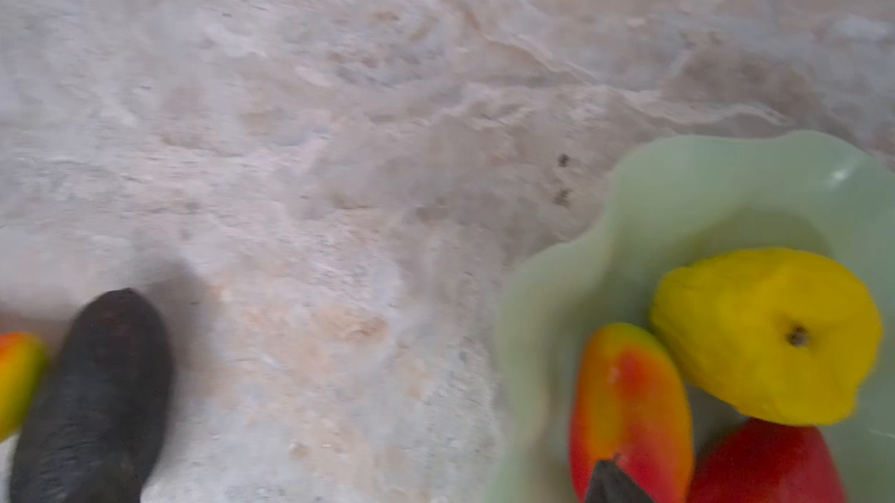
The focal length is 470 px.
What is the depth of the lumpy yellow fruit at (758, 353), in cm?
17.1
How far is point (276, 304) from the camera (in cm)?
22.8
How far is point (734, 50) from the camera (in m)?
0.257
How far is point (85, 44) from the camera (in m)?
0.239
